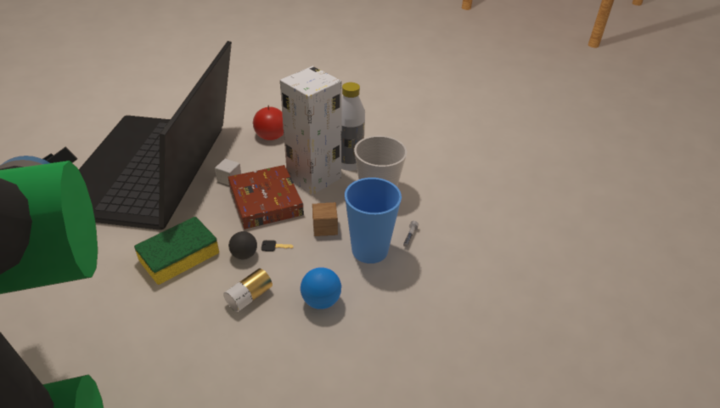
Question: Work out how far the laptop located at (136, 155) is from the camera's viewpoint.
Answer: 101.0 centimeters

Question: What is the true 3D distance from the laptop located at (136, 155) to the spot at pixel (262, 212)?
Answer: 30.2 centimeters

Question: How far does the block located at (324, 219) lie from the point of view of this shot?
Answer: 85.9 centimeters

Question: Estimate how far the block located at (324, 219) lies from the bottle located at (351, 124) in the physical scene.
Answer: 18.9 centimeters

Question: When you look at this picture and think about how far things are from the camera, which would you say is nearer, the bottle located at (351, 124) or the spot at pixel (31, 285)?
Answer: The spot at pixel (31, 285)

Question: Give the 3D distance separating the spot at pixel (395, 157) and the spot at pixel (594, 287).
Answer: 37.6 centimeters

Question: Please give distance of the spot at pixel (31, 285) from the spot at pixel (47, 188).
Answer: 8.6 centimeters

